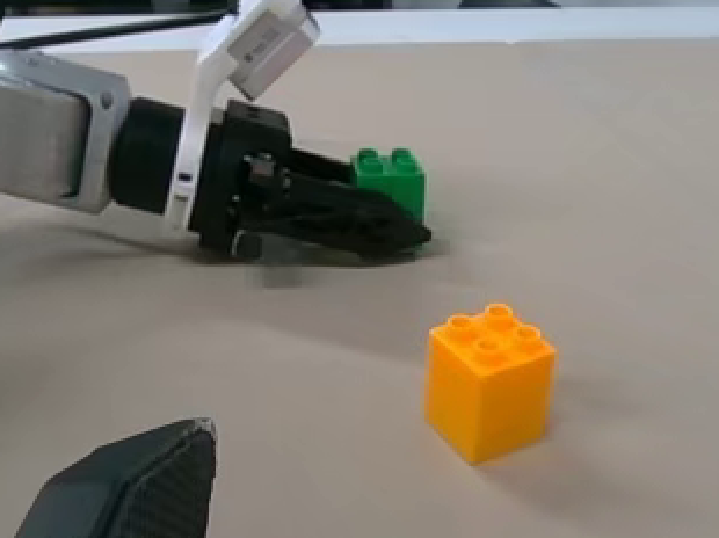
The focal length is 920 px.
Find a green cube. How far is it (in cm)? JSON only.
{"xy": [397, 175], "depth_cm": 41.2}
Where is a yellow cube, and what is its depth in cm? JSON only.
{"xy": [490, 372], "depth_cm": 28.9}
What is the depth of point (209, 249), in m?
0.400
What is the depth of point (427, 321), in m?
0.378
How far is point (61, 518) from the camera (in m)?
0.072
